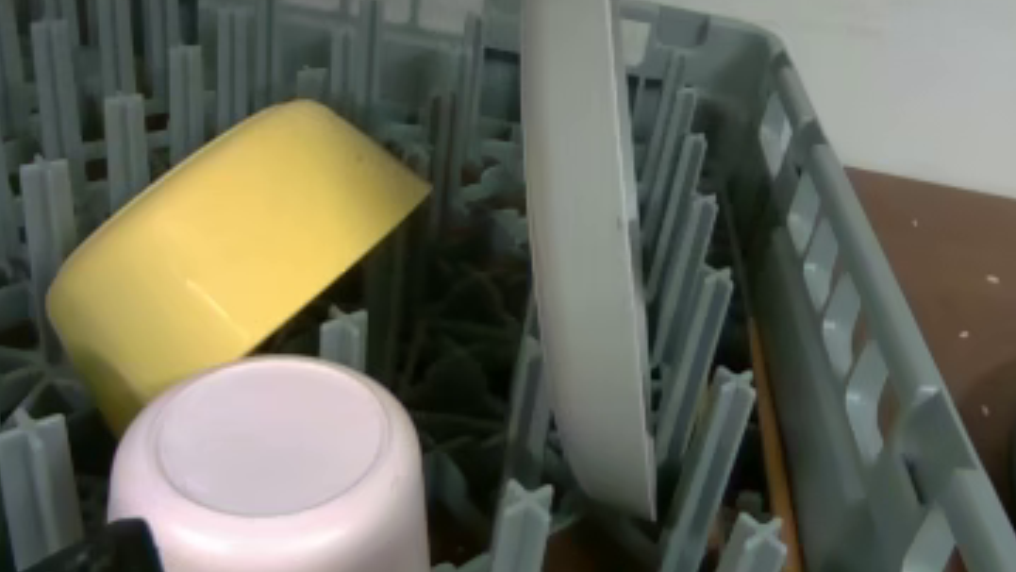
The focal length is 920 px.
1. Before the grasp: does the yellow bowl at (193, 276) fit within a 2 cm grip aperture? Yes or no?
no
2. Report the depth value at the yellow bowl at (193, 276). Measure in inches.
9.8 in
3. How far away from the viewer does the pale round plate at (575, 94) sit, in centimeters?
20.0 cm
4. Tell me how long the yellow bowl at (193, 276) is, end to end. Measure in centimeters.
10.8 cm
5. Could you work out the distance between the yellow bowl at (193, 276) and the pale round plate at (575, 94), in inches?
4.9 in
